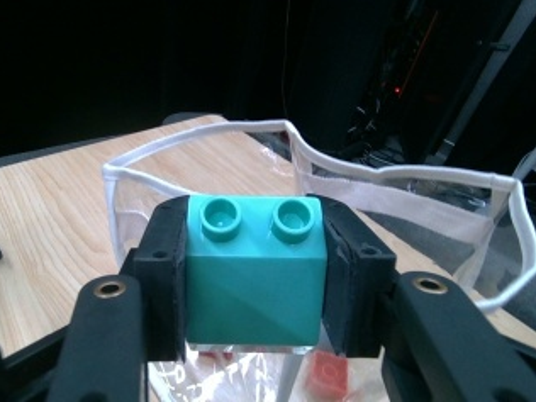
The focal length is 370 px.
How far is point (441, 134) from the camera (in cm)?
158.9
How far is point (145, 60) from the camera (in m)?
1.493
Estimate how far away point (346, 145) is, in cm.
179.2
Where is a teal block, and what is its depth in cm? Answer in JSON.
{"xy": [255, 240], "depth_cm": 8.5}
